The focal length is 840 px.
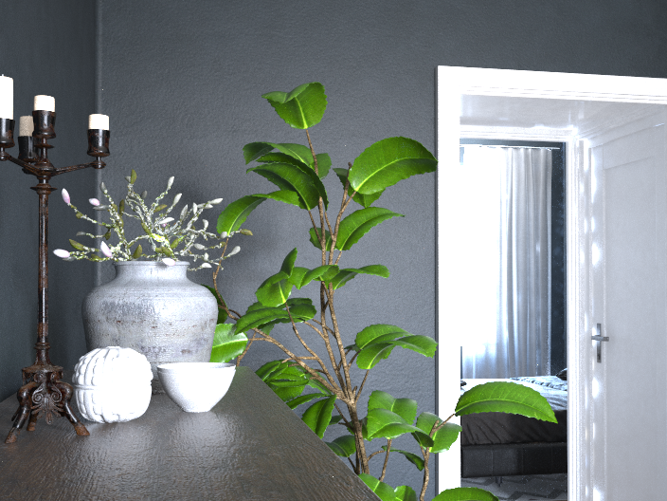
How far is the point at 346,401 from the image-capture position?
2.29 m

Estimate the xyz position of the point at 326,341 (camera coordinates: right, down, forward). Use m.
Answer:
(-0.02, 0.25, 2.34)

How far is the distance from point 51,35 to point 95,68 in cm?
120

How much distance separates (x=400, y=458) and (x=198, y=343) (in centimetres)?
211

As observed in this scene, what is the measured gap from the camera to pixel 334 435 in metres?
3.37

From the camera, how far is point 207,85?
3341 millimetres

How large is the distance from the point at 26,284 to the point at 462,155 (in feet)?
23.6

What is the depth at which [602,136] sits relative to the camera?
14.5ft

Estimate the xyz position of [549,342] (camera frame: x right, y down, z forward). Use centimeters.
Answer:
(218, 92, 843)

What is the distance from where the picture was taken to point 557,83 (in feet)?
11.8

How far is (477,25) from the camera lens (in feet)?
11.7

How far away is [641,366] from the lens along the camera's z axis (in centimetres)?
405

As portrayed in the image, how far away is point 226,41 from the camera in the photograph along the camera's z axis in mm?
3364

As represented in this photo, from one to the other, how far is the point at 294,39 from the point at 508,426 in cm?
313

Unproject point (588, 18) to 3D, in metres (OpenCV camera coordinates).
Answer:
(1.11, -1.01, 3.67)

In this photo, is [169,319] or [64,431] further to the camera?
[169,319]

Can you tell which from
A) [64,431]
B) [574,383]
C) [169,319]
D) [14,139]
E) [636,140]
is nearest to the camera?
[64,431]

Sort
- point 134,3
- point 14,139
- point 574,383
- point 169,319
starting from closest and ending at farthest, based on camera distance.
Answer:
point 169,319, point 14,139, point 134,3, point 574,383

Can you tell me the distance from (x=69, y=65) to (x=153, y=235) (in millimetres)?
1118

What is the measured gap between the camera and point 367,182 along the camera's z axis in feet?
7.47

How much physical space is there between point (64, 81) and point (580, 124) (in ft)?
9.74

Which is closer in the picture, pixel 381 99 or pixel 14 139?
pixel 14 139

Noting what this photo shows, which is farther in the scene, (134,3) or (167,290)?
(134,3)
